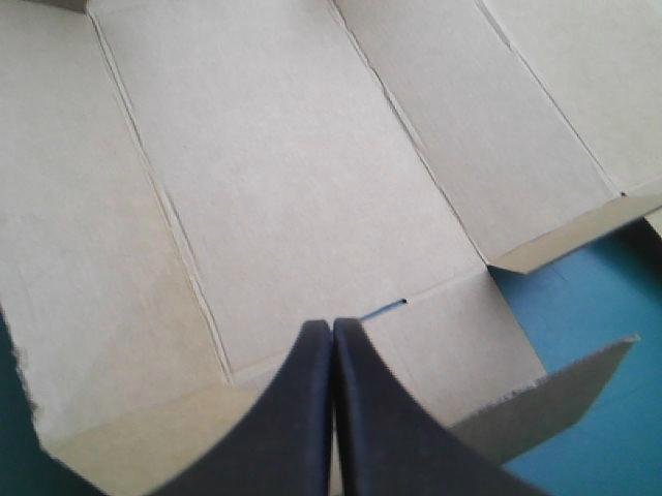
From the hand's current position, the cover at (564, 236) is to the right.
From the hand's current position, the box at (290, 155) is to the left.
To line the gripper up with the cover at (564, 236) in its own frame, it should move 5.8 in to the right and 2.0 in down.
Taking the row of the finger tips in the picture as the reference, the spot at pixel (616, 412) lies below it.
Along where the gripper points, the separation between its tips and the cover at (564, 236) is 7.7 in.
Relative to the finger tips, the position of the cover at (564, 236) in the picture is higher.
